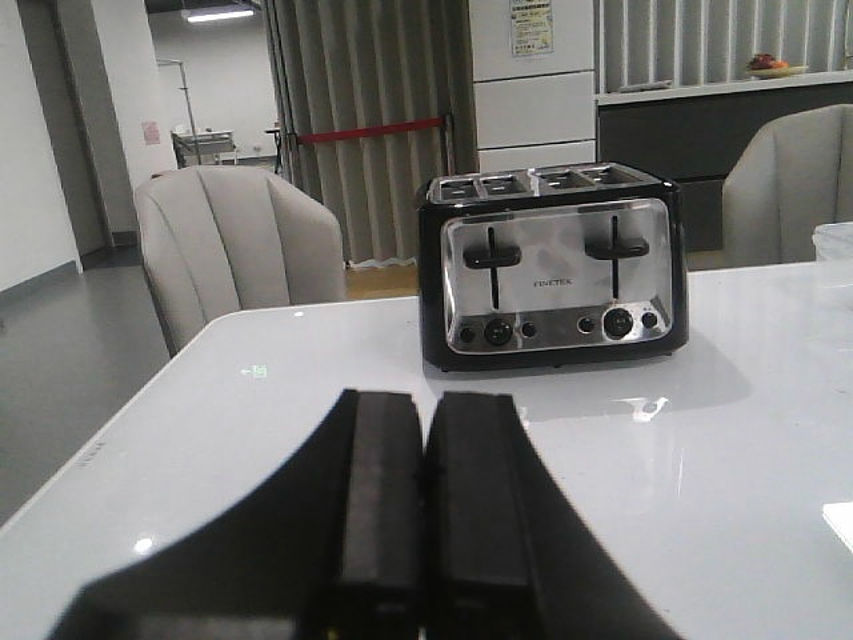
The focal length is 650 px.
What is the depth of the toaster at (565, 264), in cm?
60.4
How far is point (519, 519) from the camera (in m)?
0.082
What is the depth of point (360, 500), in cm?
8.5
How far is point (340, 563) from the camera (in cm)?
7.4
